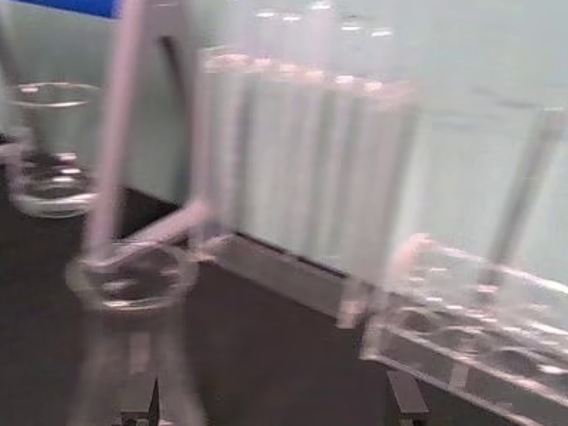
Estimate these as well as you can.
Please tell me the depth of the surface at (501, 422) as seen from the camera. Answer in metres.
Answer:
0.366 metres.
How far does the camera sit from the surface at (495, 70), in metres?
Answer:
0.389 metres.
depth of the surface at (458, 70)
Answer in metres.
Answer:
0.402 metres.
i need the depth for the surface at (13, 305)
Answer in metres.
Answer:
0.412 metres.
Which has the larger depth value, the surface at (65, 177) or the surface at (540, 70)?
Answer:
The surface at (65, 177).
